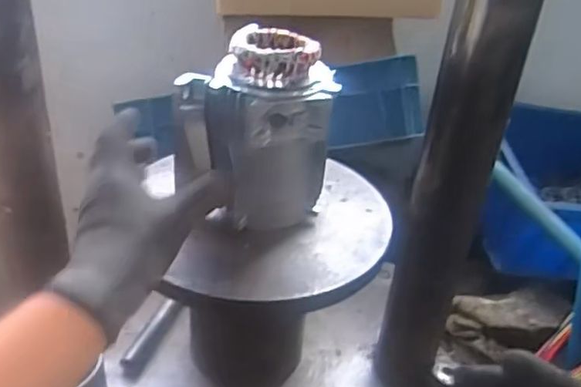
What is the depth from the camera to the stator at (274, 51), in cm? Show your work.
Opposite edges: (229, 43), (319, 61)
Actual size across the view ≈ 7.8 cm
Apparent size = √((319 - 229)² + (61 - 43)²) = 92 px
Focal length ≈ 590 px
Distance = focal length · actual size / apparent size = 590 · 7.8 / 92 = 50.0 cm
